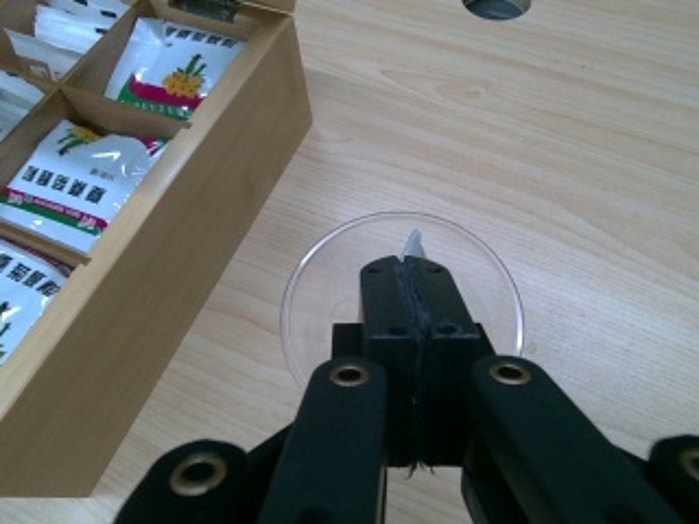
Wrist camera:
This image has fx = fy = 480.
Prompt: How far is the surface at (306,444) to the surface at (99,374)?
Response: About 16.0 cm.

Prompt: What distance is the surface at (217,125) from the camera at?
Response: About 20.3 cm.

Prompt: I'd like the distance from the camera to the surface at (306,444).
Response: About 5.8 cm.

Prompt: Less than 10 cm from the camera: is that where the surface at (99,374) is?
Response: No.

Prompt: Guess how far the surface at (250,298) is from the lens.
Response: About 24.5 cm.

